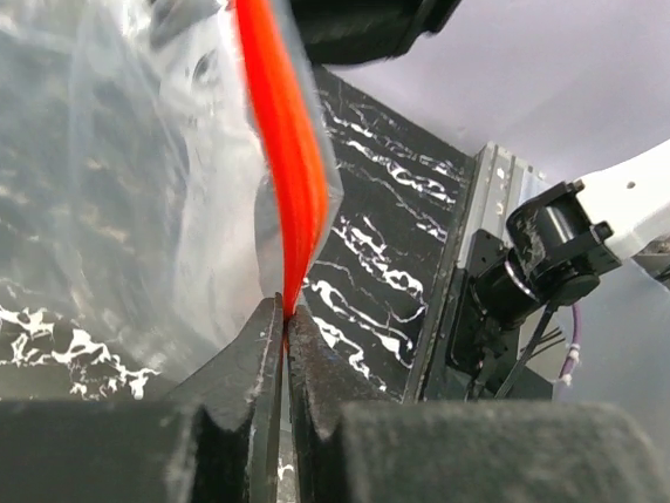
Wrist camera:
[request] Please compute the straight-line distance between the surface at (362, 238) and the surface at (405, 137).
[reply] It's about 8.0in.
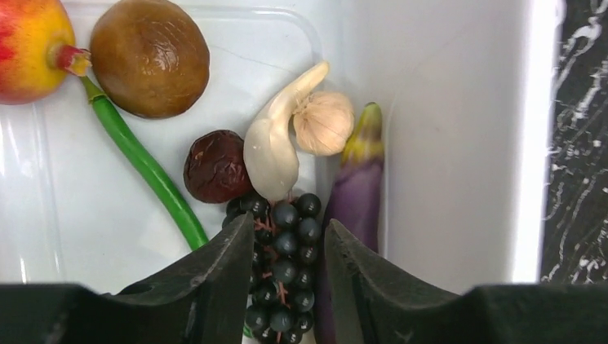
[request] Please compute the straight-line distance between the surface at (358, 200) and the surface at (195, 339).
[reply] It's about 7.3in.
